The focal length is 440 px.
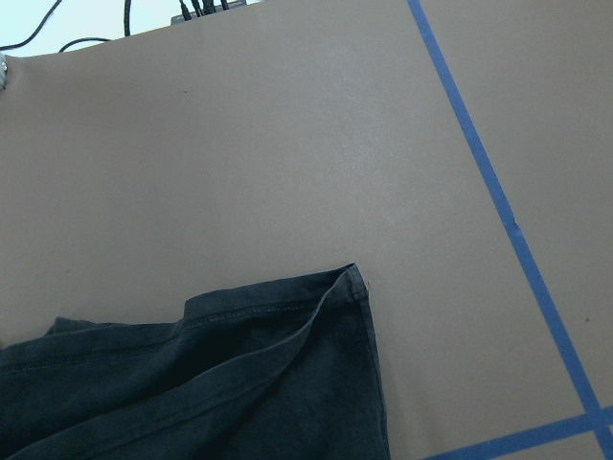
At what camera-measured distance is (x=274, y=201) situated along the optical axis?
0.341m

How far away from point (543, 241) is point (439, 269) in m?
0.077

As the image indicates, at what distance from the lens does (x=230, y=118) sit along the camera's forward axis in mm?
371

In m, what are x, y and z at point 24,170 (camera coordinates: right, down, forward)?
(-0.236, -0.049, 0.368)

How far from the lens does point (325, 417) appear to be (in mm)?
280

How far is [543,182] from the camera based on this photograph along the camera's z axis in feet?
1.077

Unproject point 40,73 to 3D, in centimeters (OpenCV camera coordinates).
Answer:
(-24.3, -14.1, 40.2)

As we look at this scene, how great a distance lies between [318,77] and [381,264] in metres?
0.172

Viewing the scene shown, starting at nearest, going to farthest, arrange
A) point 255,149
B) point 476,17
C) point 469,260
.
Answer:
point 469,260 < point 255,149 < point 476,17

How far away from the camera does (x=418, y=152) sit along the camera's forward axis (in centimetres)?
34.5

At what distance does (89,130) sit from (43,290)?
13.8cm

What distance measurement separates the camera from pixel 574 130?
341mm

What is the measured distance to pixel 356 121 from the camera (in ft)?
1.181

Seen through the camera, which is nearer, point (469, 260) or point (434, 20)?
point (469, 260)

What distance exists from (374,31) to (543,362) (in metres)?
0.296

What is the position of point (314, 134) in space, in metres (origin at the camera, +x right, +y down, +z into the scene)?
(0.006, -0.076, 0.359)

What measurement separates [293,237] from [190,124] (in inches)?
5.33

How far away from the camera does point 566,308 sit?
29.5 centimetres

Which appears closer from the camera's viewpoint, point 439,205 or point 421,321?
point 421,321

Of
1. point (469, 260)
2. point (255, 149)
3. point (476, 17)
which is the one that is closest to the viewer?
point (469, 260)

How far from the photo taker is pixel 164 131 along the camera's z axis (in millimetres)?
371

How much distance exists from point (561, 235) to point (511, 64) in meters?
0.151

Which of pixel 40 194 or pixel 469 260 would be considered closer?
pixel 469 260
